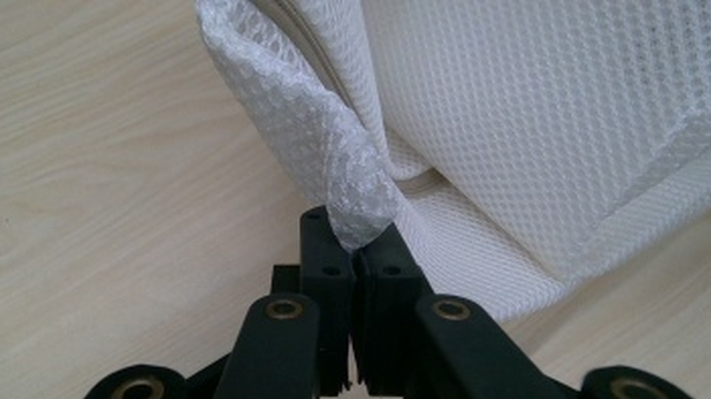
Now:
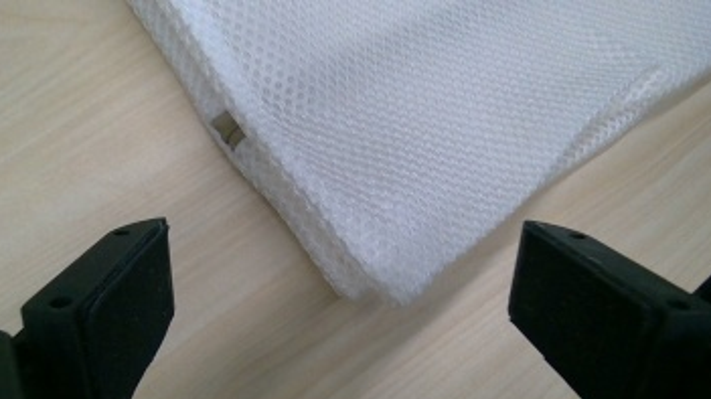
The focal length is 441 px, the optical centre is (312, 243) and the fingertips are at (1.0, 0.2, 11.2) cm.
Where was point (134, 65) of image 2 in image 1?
[194, 203]
